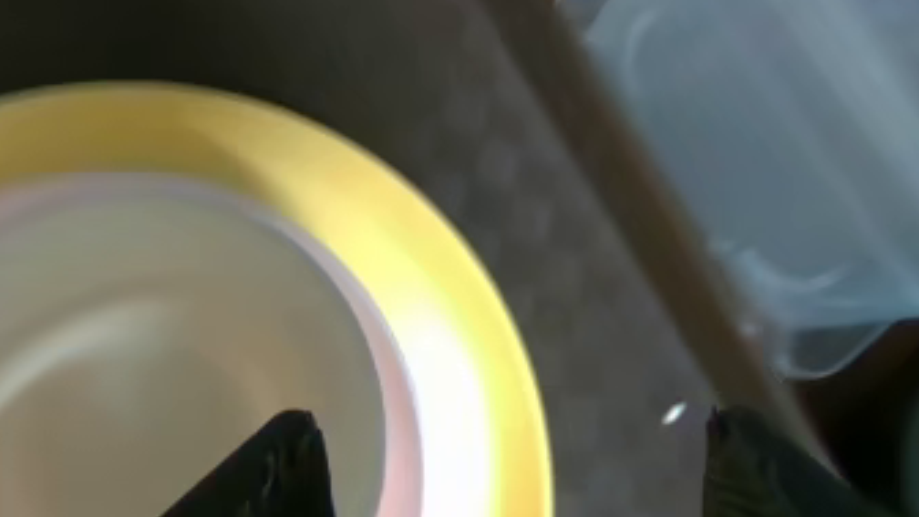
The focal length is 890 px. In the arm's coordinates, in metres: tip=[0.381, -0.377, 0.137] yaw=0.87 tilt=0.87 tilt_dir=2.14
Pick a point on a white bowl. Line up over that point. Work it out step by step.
White bowl: at (36, 367)
Spot straight below the gripper: (318, 464)
Error right in the image ≈ -0.065 m
Error up in the image ≈ 0.020 m
Image right, in the arm's axes = (cos(yaw), sin(yaw)) = (cos(0.87), sin(0.87)) = (0.645, 0.764)
Image up, in the arm's axes = (-sin(yaw), cos(yaw)) = (-0.764, 0.645)
Move = error right * image right + error up * image up = -0.065 * (0.645, 0.764) + 0.020 * (-0.764, 0.645) = (-0.057, -0.037) m
Target = tip + move = (0.381, -0.377) + (-0.057, -0.037) = (0.324, -0.414) m
Distance to move = sqrt((-0.057)^2 + (-0.037)^2) = 0.068 m
Lined up before the move (within 0.02 m)? 0.068 >= 0.02, so no
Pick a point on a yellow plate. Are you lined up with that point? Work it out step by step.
Yellow plate: at (83, 127)
Spot straight below the gripper: (318, 464)
Error right in the image ≈ -0.063 m
Error up in the image ≈ 0.074 m
Image right, in the arm's axes = (cos(yaw), sin(yaw)) = (cos(0.87), sin(0.87)) = (0.645, 0.764)
Image up, in the arm's axes = (-sin(yaw), cos(yaw)) = (-0.764, 0.645)
Move = error right * image right + error up * image up = -0.063 * (0.645, 0.764) + 0.074 * (-0.764, 0.645) = (-0.097, 0.000) m
Target = tip + move = (0.381, -0.377) + (-0.097, 0.000) = (0.284, -0.377) m
Distance to move = sqrt((-0.097)^2 + 0.000^2) = 0.097 m
Lined up (within 0.02 m)? 0.097 >= 0.02, so no
